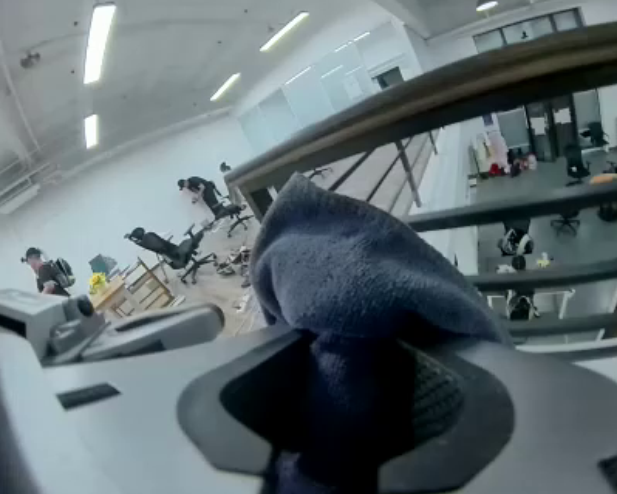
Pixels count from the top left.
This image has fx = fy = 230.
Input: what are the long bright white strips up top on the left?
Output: They're ceiling lights.
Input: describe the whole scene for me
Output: A tilted wide-angle view of a bright indoor workspace with white walls and strip lights on the ceiling. A blue-grey cloth is bunched up in the opening of a pale gripper in front, with dark railing bars behind it. There are people and office chairs in the background on the left, and a grey-floored area with more chairs seen through the bars on the right.
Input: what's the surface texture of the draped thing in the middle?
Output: Soft and fuzzy
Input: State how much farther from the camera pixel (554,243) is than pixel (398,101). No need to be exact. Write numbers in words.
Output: ten feet
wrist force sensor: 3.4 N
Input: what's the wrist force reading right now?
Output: The wrist force sensor reads 3.4 N.
